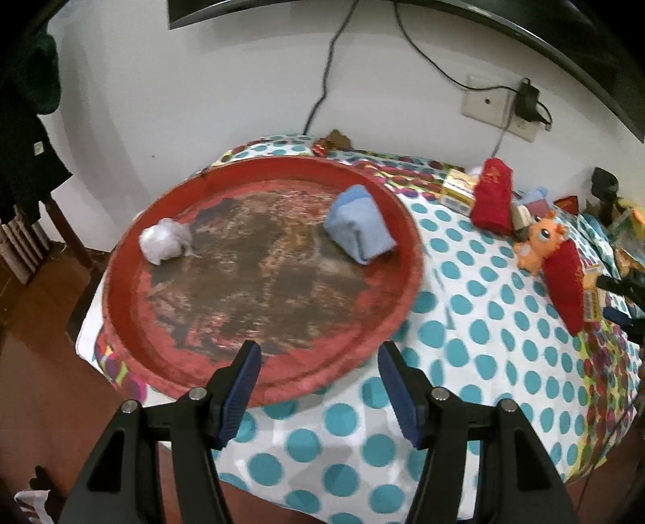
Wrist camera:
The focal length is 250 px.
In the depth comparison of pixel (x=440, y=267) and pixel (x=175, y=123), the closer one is pixel (x=440, y=267).
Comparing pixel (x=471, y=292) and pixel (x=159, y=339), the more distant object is pixel (x=471, y=292).
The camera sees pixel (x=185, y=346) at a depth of eighteen centimetres.
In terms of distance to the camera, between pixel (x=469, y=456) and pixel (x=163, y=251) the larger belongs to pixel (x=163, y=251).
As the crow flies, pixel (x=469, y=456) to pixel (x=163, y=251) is thirty-three centimetres.
